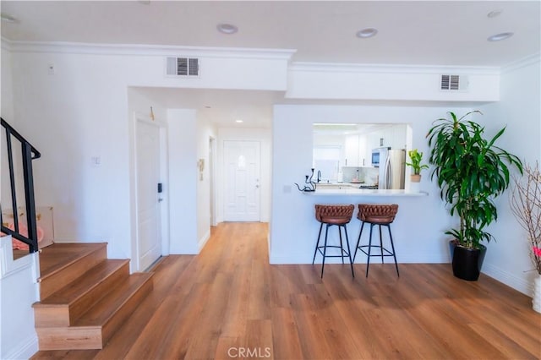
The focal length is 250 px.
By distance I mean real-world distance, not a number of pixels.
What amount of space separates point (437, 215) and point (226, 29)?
3.70 m

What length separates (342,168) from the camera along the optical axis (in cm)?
722

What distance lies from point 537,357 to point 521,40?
2.79 m

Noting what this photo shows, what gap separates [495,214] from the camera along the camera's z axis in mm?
3080

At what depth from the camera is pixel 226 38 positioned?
8.13ft

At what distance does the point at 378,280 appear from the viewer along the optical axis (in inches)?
126

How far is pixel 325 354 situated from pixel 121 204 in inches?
97.8

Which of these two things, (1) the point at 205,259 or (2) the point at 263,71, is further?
(1) the point at 205,259

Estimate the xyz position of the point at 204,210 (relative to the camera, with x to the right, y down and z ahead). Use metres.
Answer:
(-1.22, 0.56, 4.70)

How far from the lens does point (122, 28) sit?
7.59 feet

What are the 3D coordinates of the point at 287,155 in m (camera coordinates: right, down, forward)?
(0.25, -0.36, 3.63)

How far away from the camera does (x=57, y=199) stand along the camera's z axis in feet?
8.94

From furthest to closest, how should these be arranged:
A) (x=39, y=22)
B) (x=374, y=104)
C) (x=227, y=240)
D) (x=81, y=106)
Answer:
(x=227, y=240) → (x=374, y=104) → (x=81, y=106) → (x=39, y=22)

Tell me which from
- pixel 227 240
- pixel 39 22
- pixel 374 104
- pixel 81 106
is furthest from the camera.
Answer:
pixel 227 240

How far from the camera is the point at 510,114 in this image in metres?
3.10

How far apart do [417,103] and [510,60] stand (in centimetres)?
102

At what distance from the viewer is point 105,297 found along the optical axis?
239cm

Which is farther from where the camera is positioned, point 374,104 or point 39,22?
point 374,104

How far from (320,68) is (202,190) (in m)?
2.78

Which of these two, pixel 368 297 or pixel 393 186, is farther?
pixel 393 186

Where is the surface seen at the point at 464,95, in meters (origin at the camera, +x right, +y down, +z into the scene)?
(2.46, -1.07, 3.22)

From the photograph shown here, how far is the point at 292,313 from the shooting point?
8.00 feet

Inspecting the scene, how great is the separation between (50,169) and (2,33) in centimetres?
131
